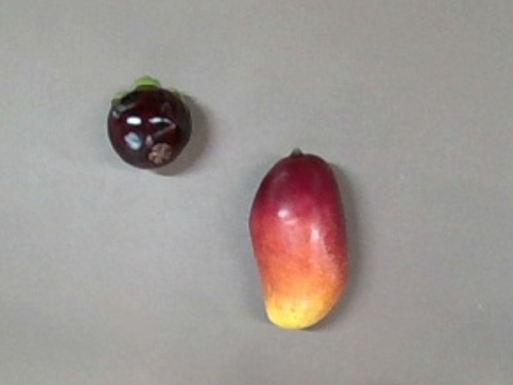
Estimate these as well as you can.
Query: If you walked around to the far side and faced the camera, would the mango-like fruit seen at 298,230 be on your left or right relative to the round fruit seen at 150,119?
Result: left
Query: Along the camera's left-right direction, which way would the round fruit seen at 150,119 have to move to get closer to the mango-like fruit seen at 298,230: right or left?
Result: right
